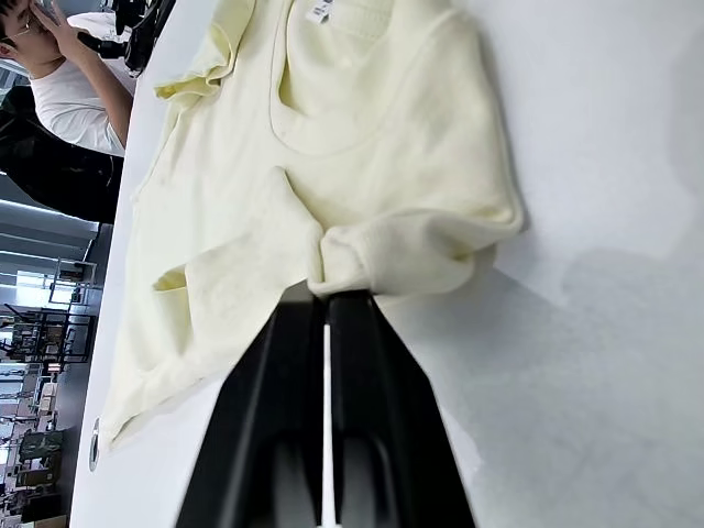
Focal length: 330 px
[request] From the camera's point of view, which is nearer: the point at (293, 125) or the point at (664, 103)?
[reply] the point at (664, 103)
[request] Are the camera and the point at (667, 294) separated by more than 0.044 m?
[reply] yes
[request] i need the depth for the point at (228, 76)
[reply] 0.305 m
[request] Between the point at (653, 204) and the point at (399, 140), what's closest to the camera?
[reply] the point at (653, 204)
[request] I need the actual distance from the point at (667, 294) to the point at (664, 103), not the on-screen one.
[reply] 0.050 m
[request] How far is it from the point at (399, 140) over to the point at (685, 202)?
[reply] 0.087 m
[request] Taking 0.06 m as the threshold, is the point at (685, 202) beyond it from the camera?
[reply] yes
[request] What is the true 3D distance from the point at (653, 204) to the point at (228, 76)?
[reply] 0.335 m
